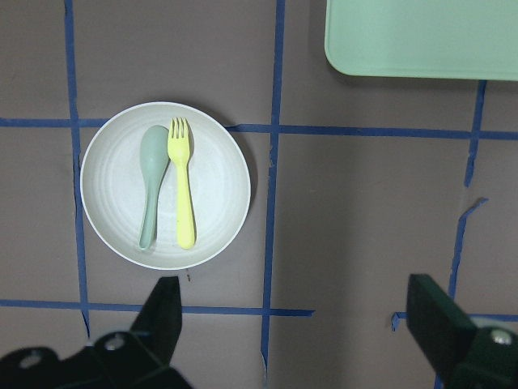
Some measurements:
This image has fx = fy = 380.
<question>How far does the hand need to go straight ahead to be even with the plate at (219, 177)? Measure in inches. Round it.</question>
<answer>About 12 inches along the axis.</answer>
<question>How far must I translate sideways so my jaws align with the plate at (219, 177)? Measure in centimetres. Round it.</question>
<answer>7 centimetres left, roughly.</answer>
